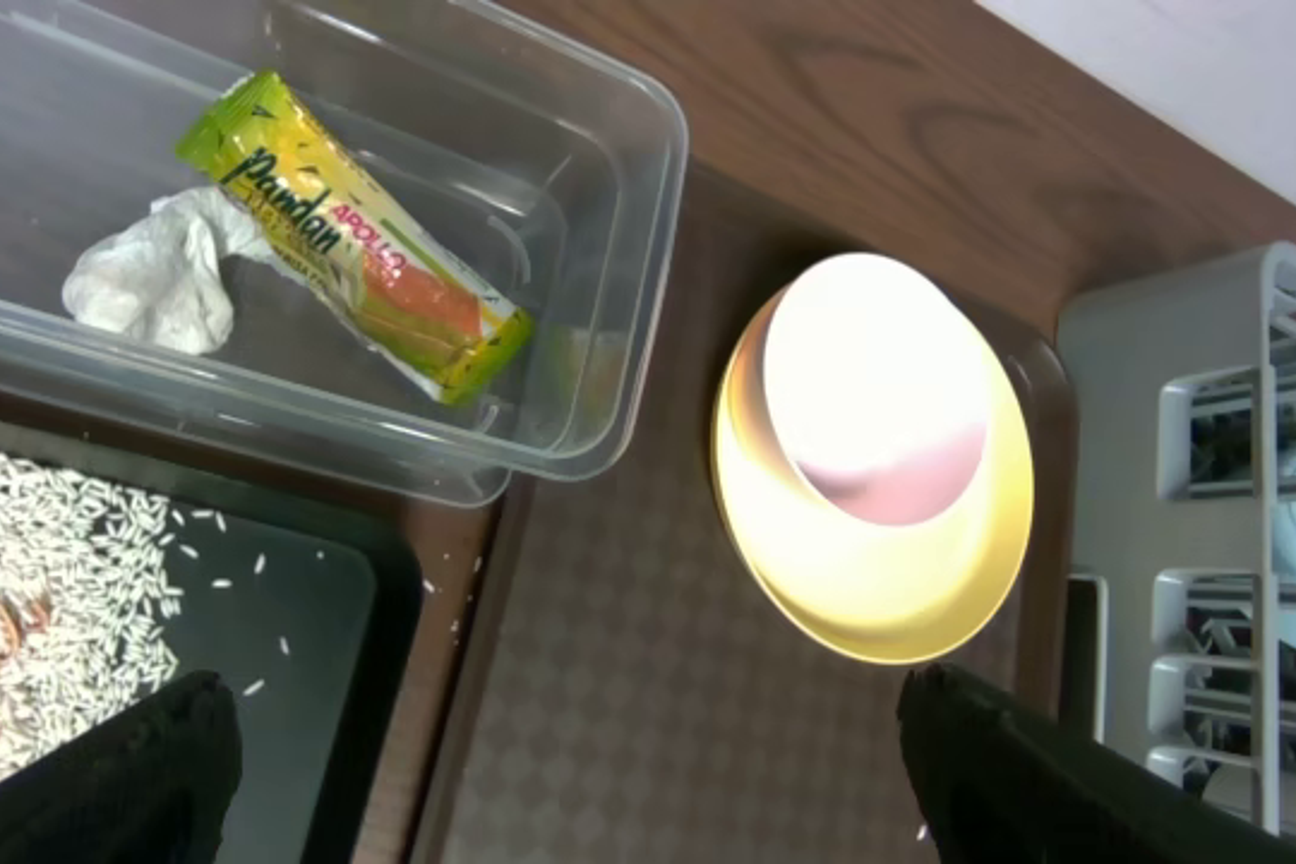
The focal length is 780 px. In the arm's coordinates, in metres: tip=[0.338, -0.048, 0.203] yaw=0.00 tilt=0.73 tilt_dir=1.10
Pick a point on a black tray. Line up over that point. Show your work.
Black tray: pixel (332, 598)
Spot straight below the gripper: (346, 618)
Gap right in the image ≈ -0.006 m
Gap up in the image ≈ 0.007 m
Image right, in the arm's axes = (cos(yaw), sin(yaw)) = (cos(0.00), sin(0.00)) = (1.000, 0.000)
Image up, in the arm's axes = (-sin(yaw), cos(yaw)) = (0.000, 1.000)
Move = gap right · image right + gap up · image up = -0.006 · (1.000, 0.000) + 0.007 · (0.000, 1.000) = (-0.006, 0.007) m
New position = tip + move = (0.338, -0.048) + (-0.006, 0.007) = (0.332, -0.041) m
Distance to move = √((-0.006)² + 0.007²) = 0.009 m
Lined up before moving (within 0.02 m)? 0.009 < 0.02, so yes
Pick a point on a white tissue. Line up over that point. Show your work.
White tissue: pixel (145, 291)
Spot straight below the gripper: (346, 618)
Gap right in the image ≈ -0.073 m
Gap up in the image ≈ 0.104 m
Image right, in the arm's axes = (cos(yaw), sin(yaw)) = (cos(0.00), sin(0.00)) = (1.000, 0.000)
Image up, in the arm's axes = (-sin(yaw), cos(yaw)) = (0.000, 1.000)
Move = gap right · image right + gap up · image up = -0.073 · (1.000, 0.000) + 0.104 · (0.000, 1.000) = (-0.073, 0.104) m
New position = tip + move = (0.338, -0.048) + (-0.073, 0.104) = (0.265, 0.056) m
Distance to move = √((-0.073)² + 0.104²) = 0.127 m
Lined up before moving (within 0.02 m)? 0.127 ≥ 0.02, so no
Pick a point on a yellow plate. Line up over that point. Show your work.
Yellow plate: pixel (891, 589)
Spot straight below the gripper: (346, 618)
Gap right in the image ≈ 0.251 m
Gap up in the image ≈ 0.012 m
Image right, in the arm's axes = (cos(yaw), sin(yaw)) = (cos(0.00), sin(0.00)) = (1.000, 0.000)
Image up, in the arm's axes = (-sin(yaw), cos(yaw)) = (0.000, 1.000)
Move = gap right · image right + gap up · image up = 0.251 · (1.000, 0.000) + 0.012 · (0.000, 1.000) = (0.251, 0.012) m
New position = tip + move = (0.338, -0.048) + (0.251, 0.012) = (0.589, -0.036) m
Distance to move = √(0.251² + 0.012²) = 0.251 m
Lined up before moving (within 0.02 m)? 0.251 ≥ 0.02, so no
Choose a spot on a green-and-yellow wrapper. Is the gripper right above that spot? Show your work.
Green-and-yellow wrapper: pixel (450, 332)
Spot straight below the gripper: (346, 618)
Gap right in the image ≈ 0.030 m
Gap up in the image ≈ 0.109 m
Image right, in the arm's axes = (cos(yaw), sin(yaw)) = (cos(0.00), sin(0.00)) = (1.000, 0.000)
Image up, in the arm's axes = (-sin(yaw), cos(yaw)) = (0.000, 1.000)
Move = gap right · image right + gap up · image up = 0.030 · (1.000, 0.000) + 0.109 · (0.000, 1.000) = (0.030, 0.109) m
New position = tip + move = (0.338, -0.048) + (0.030, 0.109) = (0.368, 0.061) m
Distance to move = √(0.030² + 0.109²) = 0.113 m
Lined up (within 0.02 m)? 0.113 ≥ 0.02, so no
